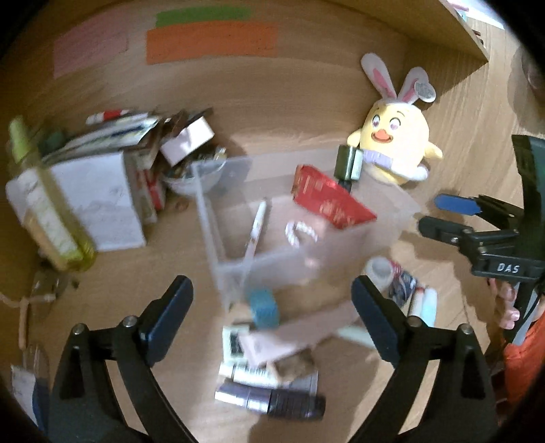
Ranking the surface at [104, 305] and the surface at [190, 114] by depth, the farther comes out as the surface at [190, 114].
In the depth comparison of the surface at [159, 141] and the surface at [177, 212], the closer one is the surface at [159, 141].
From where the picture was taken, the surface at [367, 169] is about 0.303 m away.
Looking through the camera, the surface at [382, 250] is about 0.268 m away.
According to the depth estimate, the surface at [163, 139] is 0.252 m from the camera.
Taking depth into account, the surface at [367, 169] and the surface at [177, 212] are 0.301 m apart.
